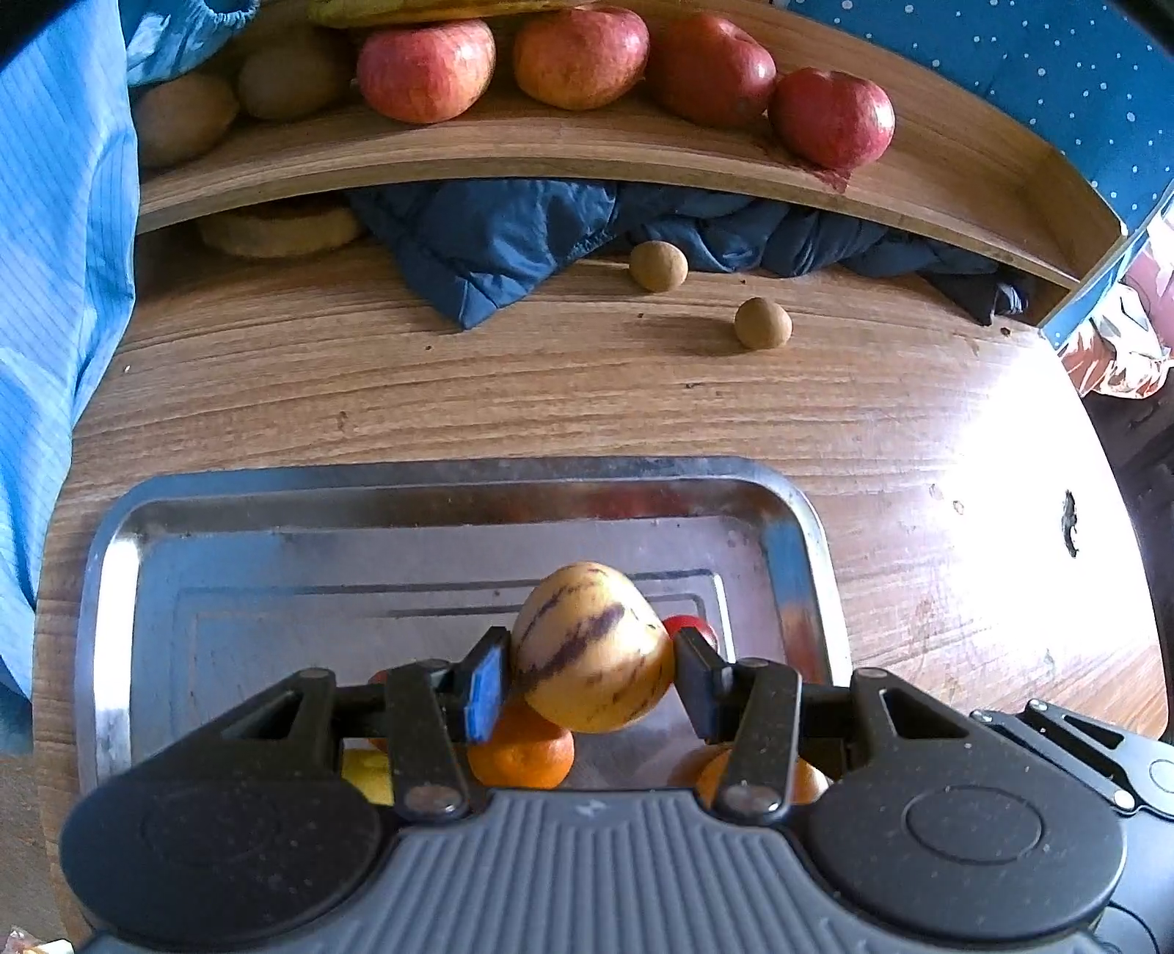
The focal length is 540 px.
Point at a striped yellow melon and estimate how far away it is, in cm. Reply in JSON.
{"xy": [591, 646], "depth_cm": 12.4}
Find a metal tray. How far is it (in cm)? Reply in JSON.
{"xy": [455, 477], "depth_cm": 19.1}
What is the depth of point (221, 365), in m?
0.21
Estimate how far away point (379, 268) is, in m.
0.24
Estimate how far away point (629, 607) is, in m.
0.13
